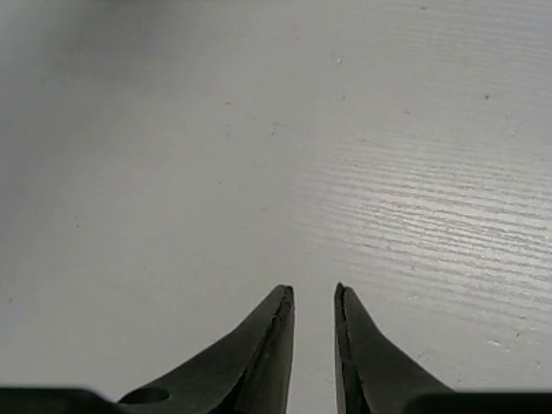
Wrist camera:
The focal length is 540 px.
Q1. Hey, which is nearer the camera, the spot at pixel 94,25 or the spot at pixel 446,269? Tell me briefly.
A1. The spot at pixel 446,269 is nearer the lens.

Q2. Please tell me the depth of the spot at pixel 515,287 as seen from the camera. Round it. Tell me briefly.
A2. Estimated at 25 cm.

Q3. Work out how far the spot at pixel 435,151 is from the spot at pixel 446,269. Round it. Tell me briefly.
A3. They're about 6 cm apart.

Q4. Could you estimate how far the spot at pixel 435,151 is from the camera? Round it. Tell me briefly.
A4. 28 cm from the camera.

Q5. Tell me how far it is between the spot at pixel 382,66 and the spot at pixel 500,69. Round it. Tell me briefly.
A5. Approximately 7 cm.

